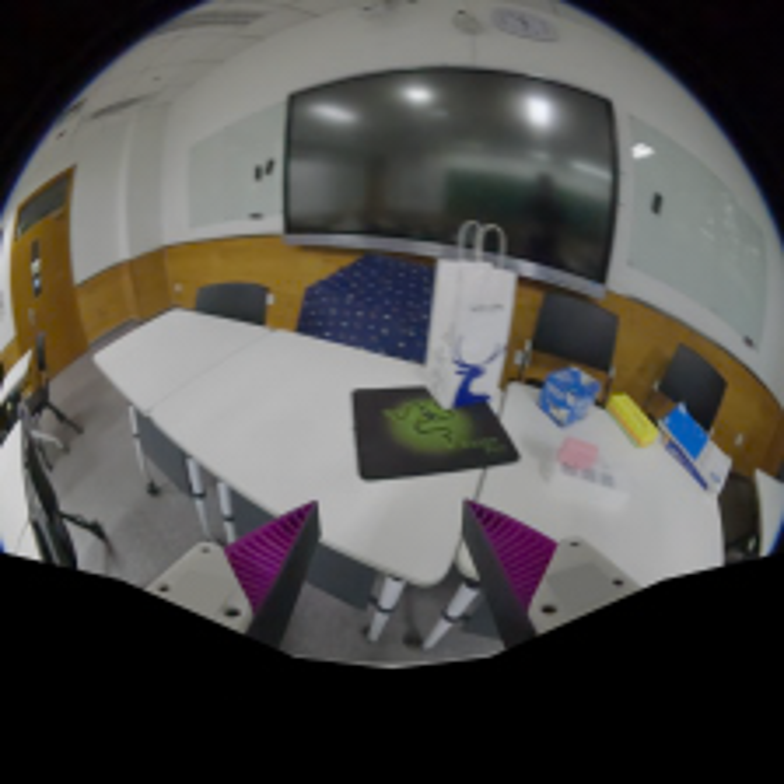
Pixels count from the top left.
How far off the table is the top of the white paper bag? It reaches 286mm.
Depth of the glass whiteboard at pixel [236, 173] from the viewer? Maybe 1648mm.
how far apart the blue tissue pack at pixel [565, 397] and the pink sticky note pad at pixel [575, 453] Best guess: 175mm.
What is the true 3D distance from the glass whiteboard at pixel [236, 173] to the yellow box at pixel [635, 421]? Straight line: 2722mm.
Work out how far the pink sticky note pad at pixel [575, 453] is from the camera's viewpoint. Its depth is about 436mm.
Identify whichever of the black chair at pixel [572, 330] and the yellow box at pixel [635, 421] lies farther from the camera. It's the black chair.
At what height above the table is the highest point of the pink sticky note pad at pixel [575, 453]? It reaches 86mm.
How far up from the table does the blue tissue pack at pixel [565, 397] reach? It's 95mm tall.
